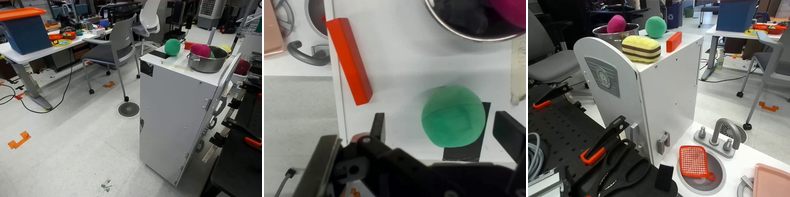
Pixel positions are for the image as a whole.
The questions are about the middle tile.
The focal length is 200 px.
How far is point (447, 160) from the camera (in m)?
0.271
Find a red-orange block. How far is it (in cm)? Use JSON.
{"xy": [349, 61], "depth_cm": 20.2}
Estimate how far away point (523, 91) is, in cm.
23.1
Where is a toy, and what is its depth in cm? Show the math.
Position in the image: (453, 131)
Endpoints: (421, 120), (485, 112)
Size in the image = √((485 - 421)² + (120 - 112)²) = 64 px
True size ≈ 6.5 cm
Distance from the camera = focal length × true size / size in the image = 200 × 6.5 / 64 = 20.3 cm
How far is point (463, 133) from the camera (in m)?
0.192
